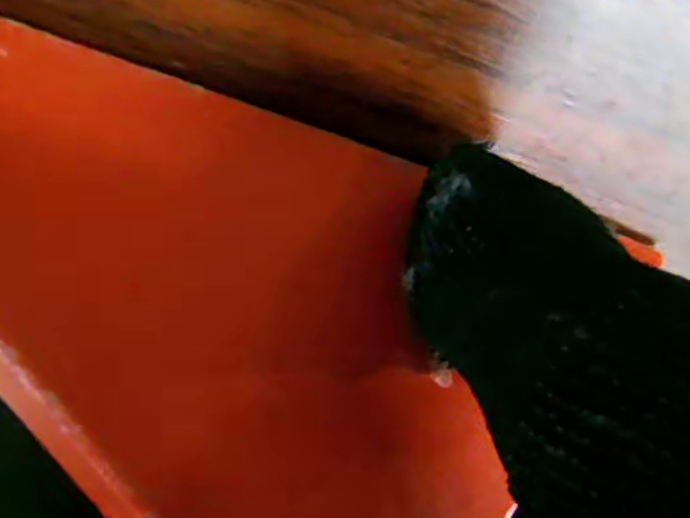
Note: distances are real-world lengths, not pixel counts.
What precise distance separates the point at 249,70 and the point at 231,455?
4.4 centimetres

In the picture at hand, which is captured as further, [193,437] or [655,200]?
[655,200]

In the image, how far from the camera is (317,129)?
97 mm

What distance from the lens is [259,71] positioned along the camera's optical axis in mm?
85

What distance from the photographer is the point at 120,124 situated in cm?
8.0

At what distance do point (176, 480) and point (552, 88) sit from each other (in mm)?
62

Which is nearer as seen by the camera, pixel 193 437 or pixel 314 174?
pixel 193 437

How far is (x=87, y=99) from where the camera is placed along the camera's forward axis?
7.8cm

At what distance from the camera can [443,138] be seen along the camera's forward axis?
0.10 meters

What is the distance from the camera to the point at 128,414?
67 millimetres

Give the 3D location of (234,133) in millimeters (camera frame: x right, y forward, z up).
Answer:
(-14, 89, 15)

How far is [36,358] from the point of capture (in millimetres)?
64

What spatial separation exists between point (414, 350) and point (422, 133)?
2.9cm

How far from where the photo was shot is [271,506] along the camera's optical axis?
72 mm

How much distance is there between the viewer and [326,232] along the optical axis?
93 mm

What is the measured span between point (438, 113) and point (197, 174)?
3.1 centimetres

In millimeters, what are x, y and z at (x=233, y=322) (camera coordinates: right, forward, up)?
(-12, 79, -7)

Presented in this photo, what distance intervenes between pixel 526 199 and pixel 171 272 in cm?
3.9

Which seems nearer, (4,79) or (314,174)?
(4,79)

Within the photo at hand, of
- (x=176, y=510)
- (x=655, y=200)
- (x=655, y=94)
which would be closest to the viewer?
(x=176, y=510)

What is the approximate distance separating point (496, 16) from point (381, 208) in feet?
0.10

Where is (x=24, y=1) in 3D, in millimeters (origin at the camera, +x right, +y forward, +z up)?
(-33, 74, 26)

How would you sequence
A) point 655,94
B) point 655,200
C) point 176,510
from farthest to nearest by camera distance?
point 655,200 > point 655,94 > point 176,510
